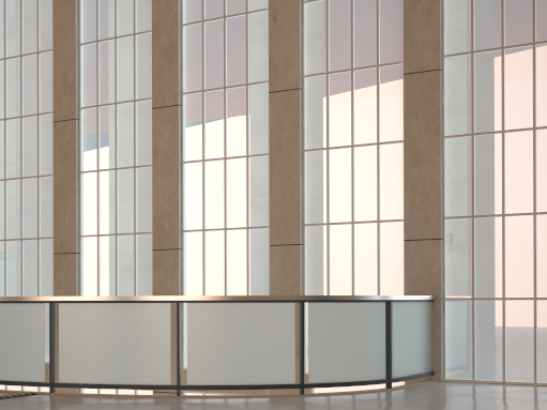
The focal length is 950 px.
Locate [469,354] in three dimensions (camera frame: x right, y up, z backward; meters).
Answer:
(4.00, -3.07, -19.35)

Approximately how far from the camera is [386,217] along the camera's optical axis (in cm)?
2051

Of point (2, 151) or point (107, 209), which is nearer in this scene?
point (107, 209)

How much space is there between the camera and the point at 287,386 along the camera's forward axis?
16441mm

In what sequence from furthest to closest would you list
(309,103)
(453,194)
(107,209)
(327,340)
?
1. (107,209)
2. (309,103)
3. (453,194)
4. (327,340)

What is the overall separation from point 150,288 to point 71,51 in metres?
6.69

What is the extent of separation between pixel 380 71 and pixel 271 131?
9.27 ft

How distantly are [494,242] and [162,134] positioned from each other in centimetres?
864

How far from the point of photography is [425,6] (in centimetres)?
2037

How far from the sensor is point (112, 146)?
24.4 meters

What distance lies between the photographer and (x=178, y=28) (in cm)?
2347

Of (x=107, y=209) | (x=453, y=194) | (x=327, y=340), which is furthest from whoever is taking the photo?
(x=107, y=209)

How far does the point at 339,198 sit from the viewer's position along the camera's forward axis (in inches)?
831

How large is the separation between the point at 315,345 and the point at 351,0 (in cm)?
839

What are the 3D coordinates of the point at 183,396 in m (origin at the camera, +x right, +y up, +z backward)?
(-1.55, -3.31, -16.12)

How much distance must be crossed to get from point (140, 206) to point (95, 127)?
8.39ft

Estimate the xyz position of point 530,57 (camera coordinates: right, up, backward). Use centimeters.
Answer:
(506, 288, -1935)

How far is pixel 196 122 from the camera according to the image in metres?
23.2

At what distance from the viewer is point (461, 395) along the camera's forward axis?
16.6m

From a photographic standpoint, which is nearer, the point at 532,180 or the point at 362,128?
the point at 532,180

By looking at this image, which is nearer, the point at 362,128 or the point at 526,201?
the point at 526,201

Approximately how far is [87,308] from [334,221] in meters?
6.64

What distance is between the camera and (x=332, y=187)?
2122cm
